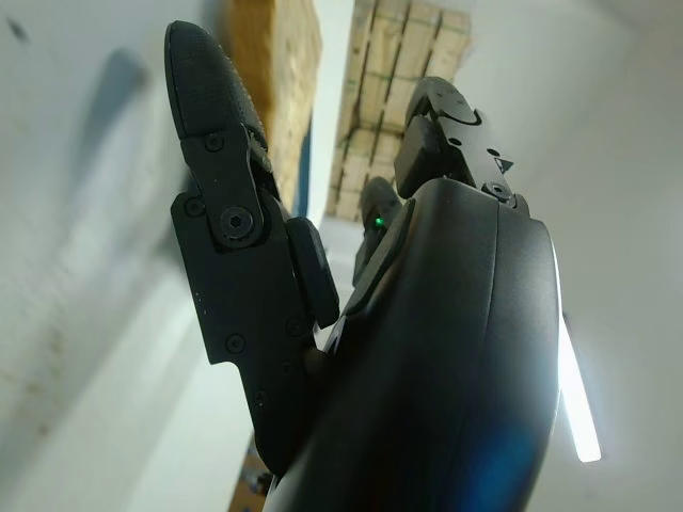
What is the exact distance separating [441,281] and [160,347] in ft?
0.415

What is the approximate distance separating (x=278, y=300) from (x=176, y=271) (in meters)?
0.079

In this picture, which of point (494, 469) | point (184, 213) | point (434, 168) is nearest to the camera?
point (494, 469)

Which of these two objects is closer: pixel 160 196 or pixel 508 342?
pixel 508 342

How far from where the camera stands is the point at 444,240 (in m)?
0.068

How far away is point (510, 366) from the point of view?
0.059 meters

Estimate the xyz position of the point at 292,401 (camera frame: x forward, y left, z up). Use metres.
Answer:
(0.073, 0.009, -0.034)

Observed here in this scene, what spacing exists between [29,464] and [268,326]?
0.074 meters

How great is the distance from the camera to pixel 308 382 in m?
0.074

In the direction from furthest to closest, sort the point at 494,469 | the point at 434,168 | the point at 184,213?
the point at 434,168 > the point at 184,213 > the point at 494,469

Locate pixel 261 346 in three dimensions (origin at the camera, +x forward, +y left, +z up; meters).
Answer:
(0.074, 0.016, -0.022)

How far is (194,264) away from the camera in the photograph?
7.5 cm

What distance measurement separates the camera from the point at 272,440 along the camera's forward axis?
0.073 metres

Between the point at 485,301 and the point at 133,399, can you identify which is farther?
the point at 133,399

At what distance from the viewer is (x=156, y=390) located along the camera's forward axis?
0.145 m

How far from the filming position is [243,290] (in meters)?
0.075

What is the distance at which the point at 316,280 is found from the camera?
0.081m

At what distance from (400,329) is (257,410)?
3.9cm

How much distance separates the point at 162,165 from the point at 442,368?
10.4 centimetres

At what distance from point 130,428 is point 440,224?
144mm

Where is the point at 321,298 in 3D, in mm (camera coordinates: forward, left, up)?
(80, 3, -11)

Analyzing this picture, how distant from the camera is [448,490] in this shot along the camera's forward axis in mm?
52

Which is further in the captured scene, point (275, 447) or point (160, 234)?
point (160, 234)
